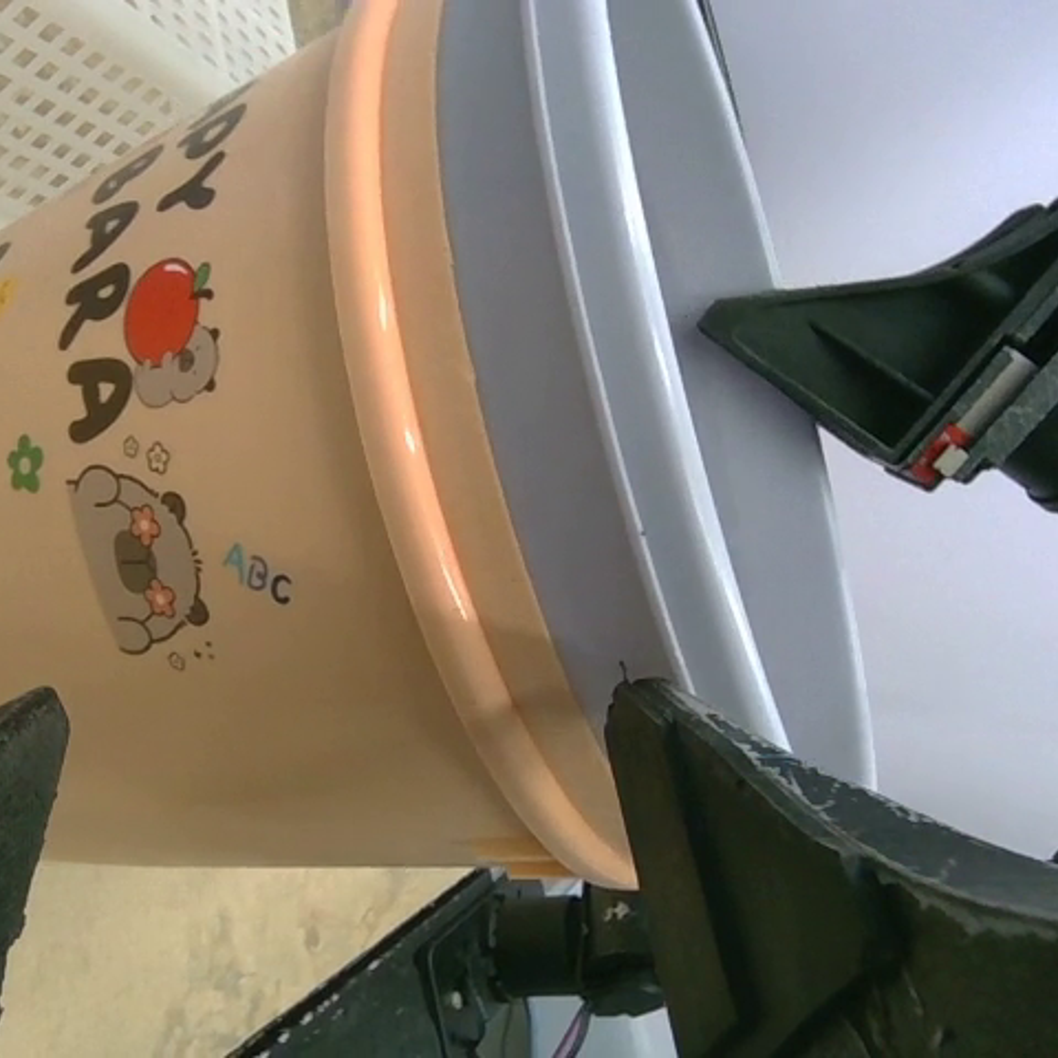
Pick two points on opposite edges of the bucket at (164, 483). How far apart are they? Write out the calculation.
Physical span ≈ 17.0 cm
Opposite edges: (90, 182), (522, 871)
Span in the image = √((522 - 90)² + (871 - 182)²) = 813 px
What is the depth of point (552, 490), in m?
0.140
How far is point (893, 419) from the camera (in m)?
0.320
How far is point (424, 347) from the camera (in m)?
0.144
